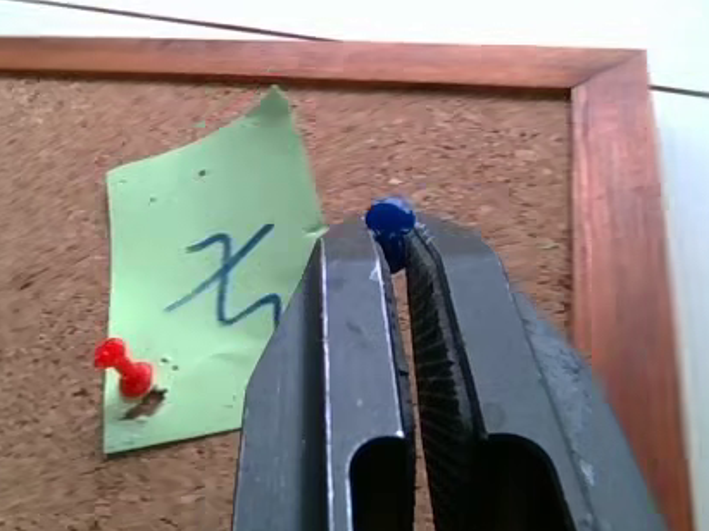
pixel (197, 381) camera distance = 13.2 centimeters.
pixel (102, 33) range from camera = 22.5 centimeters.
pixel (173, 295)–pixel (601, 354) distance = 8.6 centimeters.
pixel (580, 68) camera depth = 17.6 centimeters.
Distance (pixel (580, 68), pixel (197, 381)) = 12.3 centimeters.
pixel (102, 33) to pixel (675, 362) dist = 20.1 centimeters.
